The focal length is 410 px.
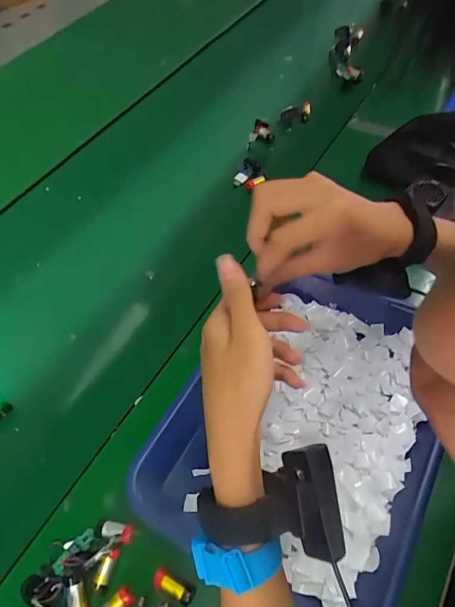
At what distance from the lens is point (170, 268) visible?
87.0 cm

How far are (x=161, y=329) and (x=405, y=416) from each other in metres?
0.675

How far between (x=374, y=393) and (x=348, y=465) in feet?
0.285

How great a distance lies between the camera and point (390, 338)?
1.578 ft

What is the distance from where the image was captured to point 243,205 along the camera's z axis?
2.726ft

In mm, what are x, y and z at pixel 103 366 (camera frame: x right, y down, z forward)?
(-288, 146, 945)

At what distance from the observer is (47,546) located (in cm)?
39.7

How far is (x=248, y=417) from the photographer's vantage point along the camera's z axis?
0.884 feet

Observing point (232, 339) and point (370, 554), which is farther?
point (370, 554)

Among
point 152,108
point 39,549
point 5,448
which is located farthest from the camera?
point 152,108

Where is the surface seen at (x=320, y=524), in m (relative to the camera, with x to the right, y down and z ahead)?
(0.064, 0.152, 0.281)

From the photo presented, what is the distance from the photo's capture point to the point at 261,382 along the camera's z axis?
0.275 m

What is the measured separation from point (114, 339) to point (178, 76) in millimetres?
633

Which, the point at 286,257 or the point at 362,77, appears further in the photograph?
the point at 362,77

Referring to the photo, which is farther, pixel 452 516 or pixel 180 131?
pixel 180 131

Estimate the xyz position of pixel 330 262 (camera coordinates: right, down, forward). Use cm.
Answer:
(8.2, -3.2, 32.2)

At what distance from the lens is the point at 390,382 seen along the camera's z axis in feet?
1.474

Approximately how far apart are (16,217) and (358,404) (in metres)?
0.593

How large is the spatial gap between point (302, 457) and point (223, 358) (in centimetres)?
9.0

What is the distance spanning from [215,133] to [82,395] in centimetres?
85.3

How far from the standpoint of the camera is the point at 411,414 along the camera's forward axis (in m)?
0.419

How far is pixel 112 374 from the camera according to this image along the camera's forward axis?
3.197 feet

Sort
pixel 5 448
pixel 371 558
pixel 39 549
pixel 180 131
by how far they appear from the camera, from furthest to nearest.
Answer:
pixel 180 131 → pixel 5 448 → pixel 39 549 → pixel 371 558
